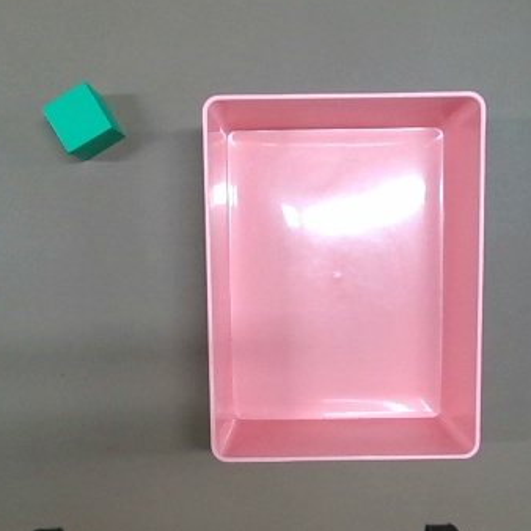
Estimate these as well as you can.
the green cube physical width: 0.055 metres
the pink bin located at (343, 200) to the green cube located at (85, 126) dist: 0.257 metres
